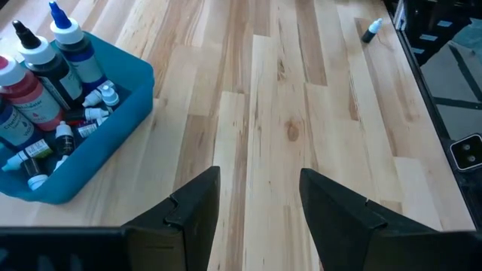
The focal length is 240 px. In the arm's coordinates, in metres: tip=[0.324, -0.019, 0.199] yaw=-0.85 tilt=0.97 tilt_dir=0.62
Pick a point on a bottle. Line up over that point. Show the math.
Bottle: pixel (46, 62)
Spot straight below the gripper: (226, 257)
Gap right in the image ≈ -0.207 m
Gap up in the image ≈ 0.163 m
Image right, in the arm's axes = (cos(yaw), sin(yaw)) = (cos(-0.85), sin(-0.85)) = (0.660, -0.751)
Image up, in the arm's axes = (-sin(yaw), cos(yaw)) = (0.751, 0.660)
Move = gap right × image right + gap up × image up = -0.207 × (0.660, -0.751) + 0.163 × (0.751, 0.660) = (-0.014, 0.263) m
Goal = tip + move = (0.324, -0.019) + (-0.014, 0.263) = (0.310, 0.244) m
Length of the move = √((-0.014)² + 0.263²) = 0.263 m
Lined up before moving (within 0.02 m)? 0.263 ≥ 0.02, so no
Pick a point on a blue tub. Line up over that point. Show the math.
Blue tub: pixel (129, 71)
Spot straight below the gripper: (226, 257)
Gap right in the image ≈ -0.142 m
Gap up in the image ≈ 0.206 m
Image right, in the arm's axes = (cos(yaw), sin(yaw)) = (cos(-0.85), sin(-0.85)) = (0.660, -0.751)
Image up, in the arm's axes = (-sin(yaw), cos(yaw)) = (0.751, 0.660)
Move = gap right × image right + gap up × image up = -0.142 × (0.660, -0.751) + 0.206 × (0.751, 0.660) = (0.061, 0.243) m
Goal = tip + move = (0.324, -0.019) + (0.061, 0.243) = (0.385, 0.224) m
Length of the move = √(0.061² + 0.243²) = 0.251 m
Lined up before moving (within 0.02 m)? 0.251 ≥ 0.02, so no
